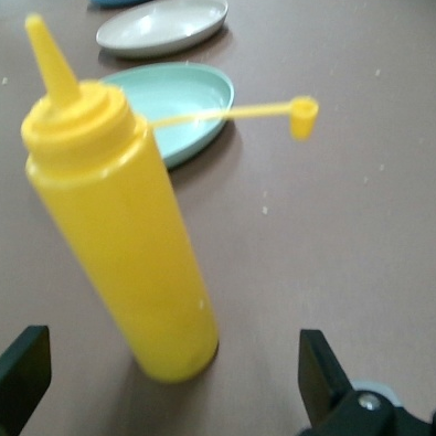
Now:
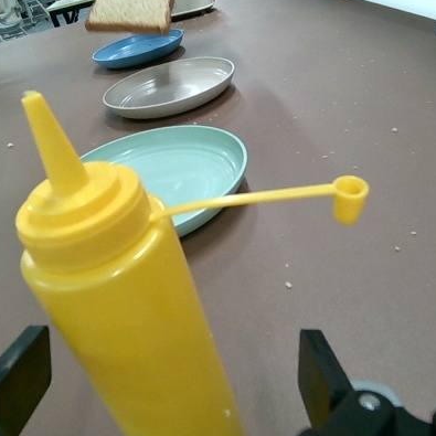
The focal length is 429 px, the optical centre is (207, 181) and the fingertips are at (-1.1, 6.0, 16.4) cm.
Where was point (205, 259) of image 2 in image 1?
[192, 187]
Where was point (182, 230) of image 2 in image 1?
[171, 160]
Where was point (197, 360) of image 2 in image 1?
[175, 256]
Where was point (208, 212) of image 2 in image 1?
[196, 144]
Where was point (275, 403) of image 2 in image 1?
[246, 307]
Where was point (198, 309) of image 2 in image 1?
[176, 213]
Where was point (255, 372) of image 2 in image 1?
[231, 283]
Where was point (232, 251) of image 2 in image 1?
[217, 180]
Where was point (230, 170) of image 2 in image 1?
[217, 109]
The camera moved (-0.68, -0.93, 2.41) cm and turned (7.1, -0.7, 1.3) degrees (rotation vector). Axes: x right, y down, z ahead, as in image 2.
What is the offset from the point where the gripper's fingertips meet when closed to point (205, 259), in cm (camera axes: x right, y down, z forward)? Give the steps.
In image 1: (192, 187)
Lens distortion: small, but the point shifts too little to triangulate reliably
Depth by eye ≈ 31.6 cm
Right of the camera = (x − centre x) × depth ÷ focal length = (205 − 207) × 31.6 ÷ 429 = -0.1 cm
Down from the camera = (y − centre y) × depth ÷ focal length = (259 − 181) × 31.6 ÷ 429 = 5.7 cm
Offset = (right, down, depth) − fingertips = (-0.1, 5.7, 31.6) − (-1.1, 6.0, 16.4) = (1.0, -0.3, 15.2) cm
Between the fingers? no
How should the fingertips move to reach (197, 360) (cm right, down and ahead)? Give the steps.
In image 1: (175, 256)
Lens distortion: small
Without the rotation = (175, 256) rotated by (-7.1, 0.7, -1.3) degrees = (182, 313)
Shift in y = 313 − 360 = -47 px
Pixels from centre = 313 − 181 = 132 px
Depth = (focal length × move down − pixels from centre × move ahead) ÷ shift = (429 × (-0.93) − 132 × 2.41) ÷ (-47) = (-398.97 − 318.12) ÷ (-47) = -717.09 ÷ (-47) = 15.3 cm
Right of the camera = (x − centre x) × depth ÷ focal length = (197 − 207) × 15.3 ÷ 429 = -0.4 cm
Down from the camera = (y − centre y) × depth ÷ focal length = (360 − 181) × 15.3 ÷ 429 = 6.4 cm
Offset = (right, down, depth) − fingertips = (-0.4, 6.4, 15.3) − (-1.1, 6.0, 16.4) = (0.7, 0.4, -1.1) cm
Between the fingers? yes
